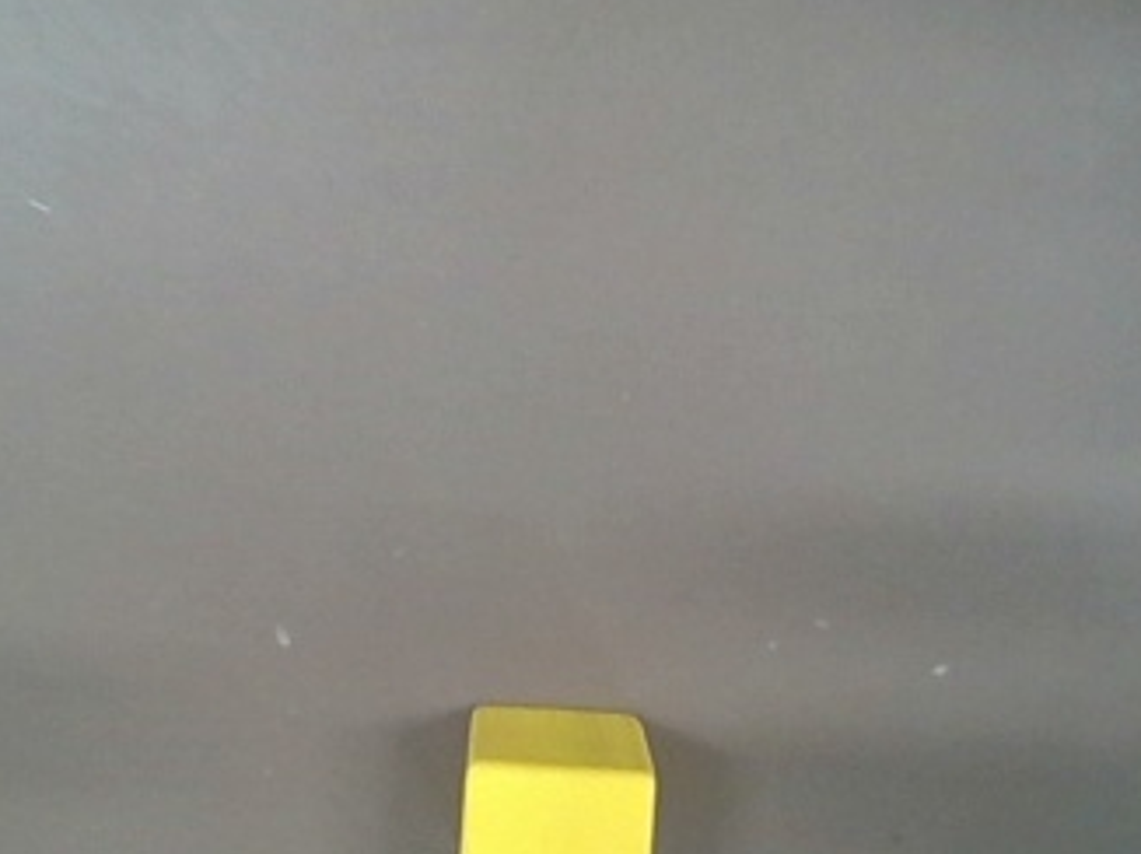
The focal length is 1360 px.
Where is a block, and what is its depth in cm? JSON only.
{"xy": [558, 810], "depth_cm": 35.3}
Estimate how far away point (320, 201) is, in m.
0.38
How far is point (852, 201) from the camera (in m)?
0.37
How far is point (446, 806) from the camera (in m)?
0.41
